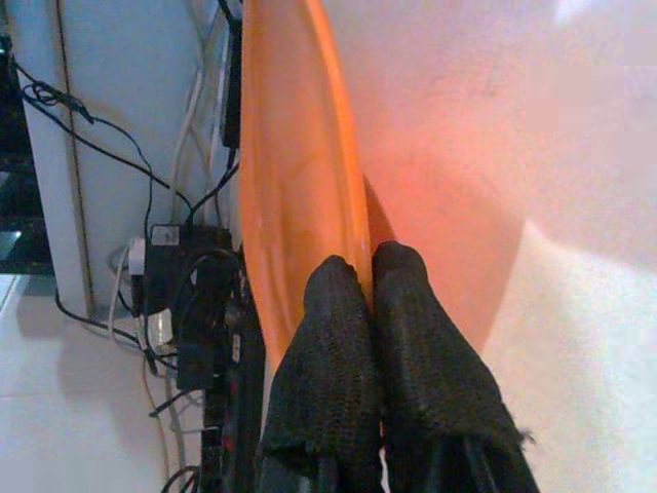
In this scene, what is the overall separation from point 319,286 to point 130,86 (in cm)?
47.8

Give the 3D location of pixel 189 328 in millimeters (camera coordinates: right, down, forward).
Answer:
(-138, 76, 402)

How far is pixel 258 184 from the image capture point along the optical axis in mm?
246

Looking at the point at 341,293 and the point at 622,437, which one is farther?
the point at 622,437

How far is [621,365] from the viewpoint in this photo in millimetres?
104

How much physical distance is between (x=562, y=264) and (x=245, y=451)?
376 mm

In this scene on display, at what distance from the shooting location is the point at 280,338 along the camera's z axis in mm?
224

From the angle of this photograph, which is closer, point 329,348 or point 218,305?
point 329,348

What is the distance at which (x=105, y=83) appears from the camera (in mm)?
452

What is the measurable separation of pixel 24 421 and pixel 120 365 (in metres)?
0.13

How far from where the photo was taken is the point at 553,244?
11.7cm

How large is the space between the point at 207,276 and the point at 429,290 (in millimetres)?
455

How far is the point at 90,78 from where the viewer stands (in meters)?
0.45

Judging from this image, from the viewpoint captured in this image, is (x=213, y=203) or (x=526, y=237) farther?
(x=213, y=203)

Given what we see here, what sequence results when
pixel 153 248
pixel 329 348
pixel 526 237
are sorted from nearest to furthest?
pixel 329 348
pixel 526 237
pixel 153 248

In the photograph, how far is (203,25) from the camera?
0.43 m

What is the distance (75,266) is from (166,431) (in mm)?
269

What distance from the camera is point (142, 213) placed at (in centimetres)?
57.4

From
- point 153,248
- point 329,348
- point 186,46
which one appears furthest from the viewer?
point 153,248

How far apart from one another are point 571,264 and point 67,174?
0.55 m

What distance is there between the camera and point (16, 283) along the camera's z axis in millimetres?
684

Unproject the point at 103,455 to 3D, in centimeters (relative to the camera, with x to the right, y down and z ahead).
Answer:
(-30.2, 27.2, 54.7)

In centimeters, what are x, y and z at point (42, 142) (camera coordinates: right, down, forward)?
(-32.5, -12.1, 46.3)
